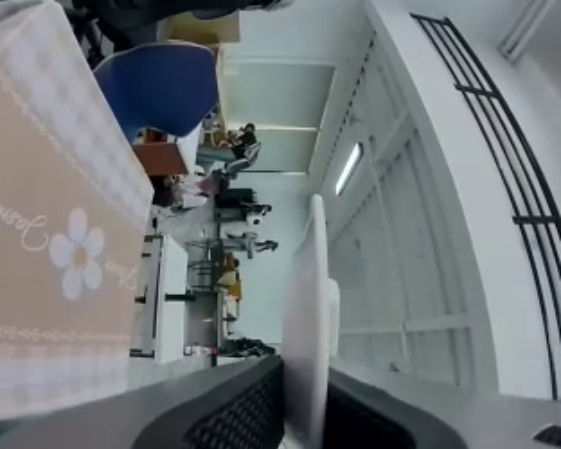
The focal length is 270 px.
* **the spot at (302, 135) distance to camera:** 208.7 in
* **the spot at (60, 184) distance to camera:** 15.8 in
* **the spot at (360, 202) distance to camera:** 152.8 in
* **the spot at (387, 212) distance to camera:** 123.6 in
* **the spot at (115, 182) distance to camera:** 23.8 in
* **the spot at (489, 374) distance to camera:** 48.9 in
